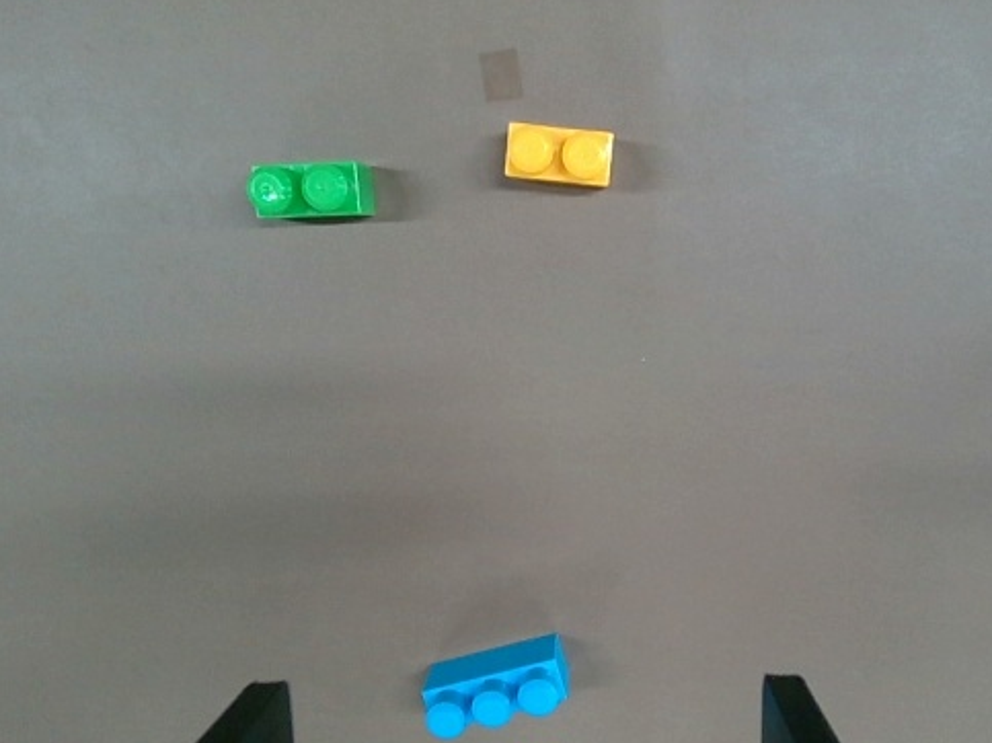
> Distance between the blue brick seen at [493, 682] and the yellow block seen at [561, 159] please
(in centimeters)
34.4 centimeters
